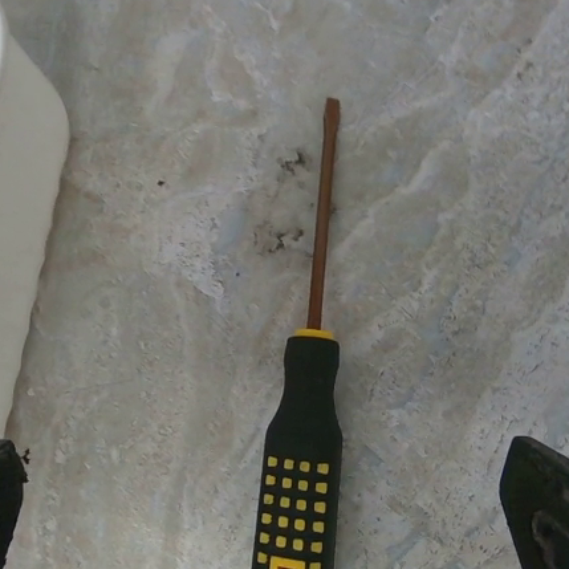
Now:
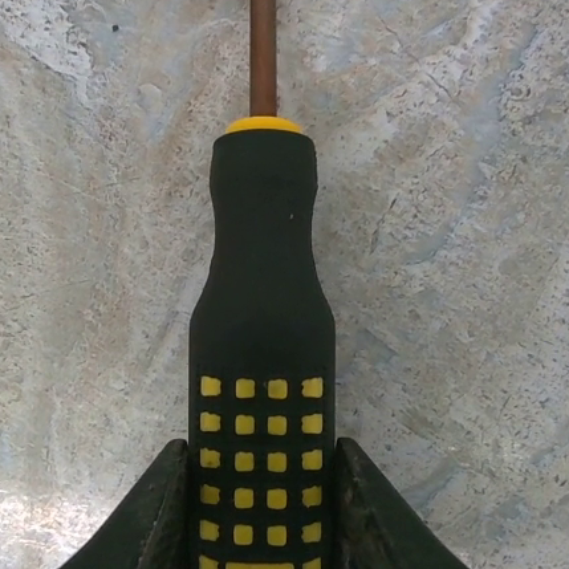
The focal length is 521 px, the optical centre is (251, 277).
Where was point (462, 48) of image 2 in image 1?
[418, 293]
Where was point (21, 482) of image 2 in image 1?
[162, 524]
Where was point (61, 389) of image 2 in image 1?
[191, 469]
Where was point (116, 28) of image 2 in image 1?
[237, 274]
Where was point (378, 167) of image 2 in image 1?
[373, 354]
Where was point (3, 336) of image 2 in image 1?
[162, 435]
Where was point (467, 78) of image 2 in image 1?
[421, 309]
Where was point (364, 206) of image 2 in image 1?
[365, 374]
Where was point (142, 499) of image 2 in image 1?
on the gripper
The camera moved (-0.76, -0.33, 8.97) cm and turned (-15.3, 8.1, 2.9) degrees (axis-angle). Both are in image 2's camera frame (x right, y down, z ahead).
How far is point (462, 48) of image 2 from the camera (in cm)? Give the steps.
Same point in image 1: (418, 293)
Lens distortion: small
Without the rotation = (418, 293) rotated by (15.3, -8.1, -2.9) degrees = (340, 147)
Shift in x = 340 - 462 = -122 px
Pixels from centre = 340 - 251 = 89 px
Depth = (focal length * move right - pixels from centre * move ahead) / shift = (521 * (-0.76) - 89 * 8.97) / (-122) = (-395.96 - 798.33) / (-122) = -1194.29 / (-122) = 9.8 cm
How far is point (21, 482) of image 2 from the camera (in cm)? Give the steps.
Same point in image 1: (162, 524)
Lens distortion: small
Without the rotation = (162, 524) rotated by (15.3, -8.1, -2.9) degrees = (103, 380)
Shift in y = 380 - 482 = -102 px
Pixels from centre = 380 - 277 = 103 px
Depth = (focal length * move down - pixels from centre * move ahead) / shift = (521 * (-0.33) - 103 * 8.97) / (-102) = (-171.93 - 923.91) / (-102) = -1095.84 / (-102) = 10.7 cm
